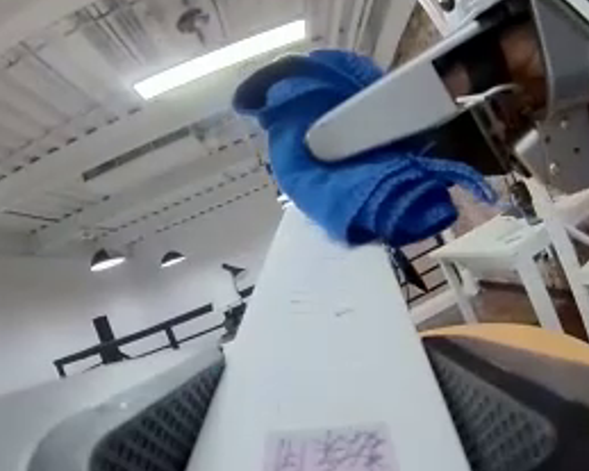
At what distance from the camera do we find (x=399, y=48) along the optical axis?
2.80 metres

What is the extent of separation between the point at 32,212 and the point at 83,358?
86.74 inches

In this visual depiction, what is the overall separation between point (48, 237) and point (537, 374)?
566.6 centimetres

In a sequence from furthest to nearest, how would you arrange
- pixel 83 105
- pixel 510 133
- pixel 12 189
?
pixel 12 189 → pixel 83 105 → pixel 510 133

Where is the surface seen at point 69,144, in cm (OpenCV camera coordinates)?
(-228.6, -84.8, 305.0)

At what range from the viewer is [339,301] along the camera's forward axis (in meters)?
0.12

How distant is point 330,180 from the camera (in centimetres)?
17.6

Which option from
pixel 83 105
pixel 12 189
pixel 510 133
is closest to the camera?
pixel 510 133

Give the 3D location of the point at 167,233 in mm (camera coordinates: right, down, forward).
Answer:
(-1844, -4, 4870)

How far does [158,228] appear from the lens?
4862 mm

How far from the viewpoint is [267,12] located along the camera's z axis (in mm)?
2445

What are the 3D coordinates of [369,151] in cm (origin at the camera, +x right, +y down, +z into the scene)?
(3.8, -4.2, 16.7)

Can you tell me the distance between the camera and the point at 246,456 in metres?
0.07

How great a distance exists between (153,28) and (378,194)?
8.884ft

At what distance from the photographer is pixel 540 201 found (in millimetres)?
1092

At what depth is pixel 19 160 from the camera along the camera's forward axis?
2912 millimetres

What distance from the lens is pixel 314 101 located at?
170mm

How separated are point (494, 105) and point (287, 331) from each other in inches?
5.85

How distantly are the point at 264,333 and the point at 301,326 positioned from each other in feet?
0.04

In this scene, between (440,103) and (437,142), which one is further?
(437,142)

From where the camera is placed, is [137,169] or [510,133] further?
[137,169]

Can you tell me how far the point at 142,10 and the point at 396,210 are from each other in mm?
2562

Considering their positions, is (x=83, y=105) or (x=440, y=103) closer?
(x=440, y=103)
